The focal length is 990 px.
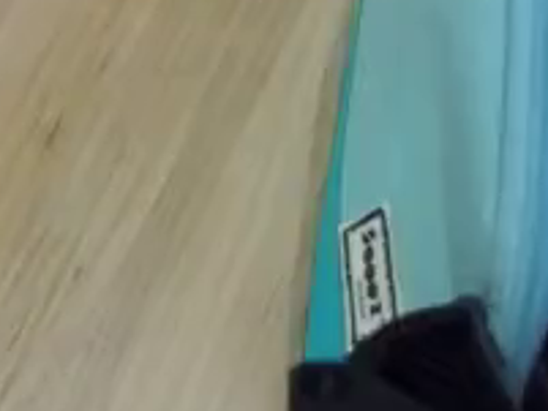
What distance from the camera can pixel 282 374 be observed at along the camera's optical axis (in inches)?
10.81

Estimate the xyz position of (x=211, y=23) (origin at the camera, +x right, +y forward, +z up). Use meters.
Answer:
(-0.021, 0.333, 0.061)

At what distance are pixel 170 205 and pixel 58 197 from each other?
0.034 metres

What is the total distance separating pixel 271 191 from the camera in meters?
0.302

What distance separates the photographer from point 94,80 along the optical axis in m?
0.322

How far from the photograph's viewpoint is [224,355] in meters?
0.277

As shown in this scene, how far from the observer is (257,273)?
289 mm

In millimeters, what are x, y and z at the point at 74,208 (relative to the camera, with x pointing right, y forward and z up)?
(-60, 300, -1)

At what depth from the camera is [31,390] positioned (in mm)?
272

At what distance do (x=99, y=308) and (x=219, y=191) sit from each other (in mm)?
51

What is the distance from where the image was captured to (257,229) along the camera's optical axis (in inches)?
11.64

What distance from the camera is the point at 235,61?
0.325 meters

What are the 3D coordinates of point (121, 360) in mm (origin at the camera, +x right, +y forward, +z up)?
(-43, 276, -43)

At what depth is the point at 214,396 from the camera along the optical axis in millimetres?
271
